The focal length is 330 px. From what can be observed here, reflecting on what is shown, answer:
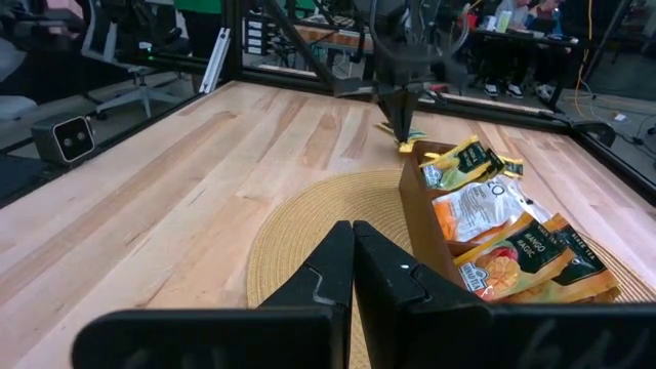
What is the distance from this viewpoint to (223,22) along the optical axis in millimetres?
696

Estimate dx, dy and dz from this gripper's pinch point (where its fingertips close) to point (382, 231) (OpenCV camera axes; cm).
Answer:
(4.8, 3.2, 23.8)

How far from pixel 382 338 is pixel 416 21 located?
43.4cm

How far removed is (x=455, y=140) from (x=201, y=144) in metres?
0.42

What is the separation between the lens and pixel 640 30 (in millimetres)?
3539

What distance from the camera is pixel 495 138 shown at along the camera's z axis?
611mm

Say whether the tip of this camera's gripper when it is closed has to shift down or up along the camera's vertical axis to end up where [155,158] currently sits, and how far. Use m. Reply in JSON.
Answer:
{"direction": "up", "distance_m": 0.049}

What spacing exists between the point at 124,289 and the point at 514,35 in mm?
4186

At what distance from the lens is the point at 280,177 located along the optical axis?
415 mm

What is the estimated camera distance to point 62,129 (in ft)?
1.18

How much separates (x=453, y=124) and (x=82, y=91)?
125.83 inches

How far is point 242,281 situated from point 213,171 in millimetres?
183

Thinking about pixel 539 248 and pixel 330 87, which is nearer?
pixel 539 248

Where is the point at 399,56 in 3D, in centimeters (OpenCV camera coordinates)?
(9.5, -16.4, 43.3)

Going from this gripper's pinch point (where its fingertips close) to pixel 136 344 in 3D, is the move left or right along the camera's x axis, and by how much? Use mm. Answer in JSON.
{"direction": "left", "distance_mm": 31}

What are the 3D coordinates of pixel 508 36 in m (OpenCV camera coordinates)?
(1.927, -1.543, 3.493)

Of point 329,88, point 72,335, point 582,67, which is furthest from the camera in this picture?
point 582,67

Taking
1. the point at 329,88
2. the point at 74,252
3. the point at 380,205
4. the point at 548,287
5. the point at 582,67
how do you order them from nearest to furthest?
the point at 548,287 → the point at 74,252 → the point at 380,205 → the point at 329,88 → the point at 582,67

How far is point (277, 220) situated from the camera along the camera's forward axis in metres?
0.34

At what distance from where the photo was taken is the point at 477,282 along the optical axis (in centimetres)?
20.7

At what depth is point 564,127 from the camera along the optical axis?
0.67 m

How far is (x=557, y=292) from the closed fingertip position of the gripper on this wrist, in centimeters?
14.2

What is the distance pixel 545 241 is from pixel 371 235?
16.1cm

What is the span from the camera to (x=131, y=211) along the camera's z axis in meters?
0.33

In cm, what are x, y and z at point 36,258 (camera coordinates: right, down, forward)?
(-23.5, 6.2, 26.8)

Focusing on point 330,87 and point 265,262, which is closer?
point 265,262

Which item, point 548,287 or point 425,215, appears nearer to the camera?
point 548,287
